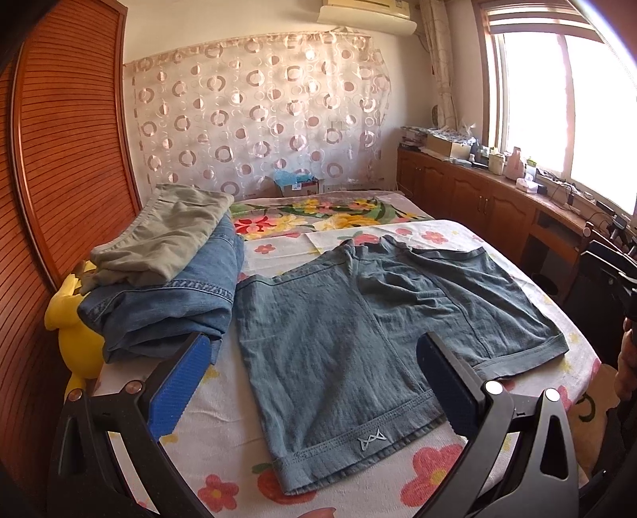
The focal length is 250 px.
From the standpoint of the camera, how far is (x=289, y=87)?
1.57m

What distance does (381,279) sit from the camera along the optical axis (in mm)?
313

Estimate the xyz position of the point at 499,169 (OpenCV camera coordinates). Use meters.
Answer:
(1.313, -0.691, 1.262)

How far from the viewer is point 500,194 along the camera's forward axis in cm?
109.7

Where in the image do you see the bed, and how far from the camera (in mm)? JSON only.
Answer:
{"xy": [223, 450], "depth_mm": 153}

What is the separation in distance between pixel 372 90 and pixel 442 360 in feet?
7.45

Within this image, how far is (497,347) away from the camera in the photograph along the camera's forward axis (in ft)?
0.70

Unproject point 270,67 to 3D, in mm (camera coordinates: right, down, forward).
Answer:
(-331, -1571, 1438)

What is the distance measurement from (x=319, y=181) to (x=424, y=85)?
144.7cm

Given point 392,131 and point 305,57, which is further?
point 392,131

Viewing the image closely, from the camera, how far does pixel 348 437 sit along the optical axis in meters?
0.16

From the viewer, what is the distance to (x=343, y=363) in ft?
0.73

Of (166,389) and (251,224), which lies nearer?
(166,389)

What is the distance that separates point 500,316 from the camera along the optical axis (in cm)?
24.7

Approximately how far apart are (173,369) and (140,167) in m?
2.27

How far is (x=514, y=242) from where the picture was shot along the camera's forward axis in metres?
1.07

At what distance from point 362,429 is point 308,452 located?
47 millimetres

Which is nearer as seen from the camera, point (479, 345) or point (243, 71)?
point (479, 345)
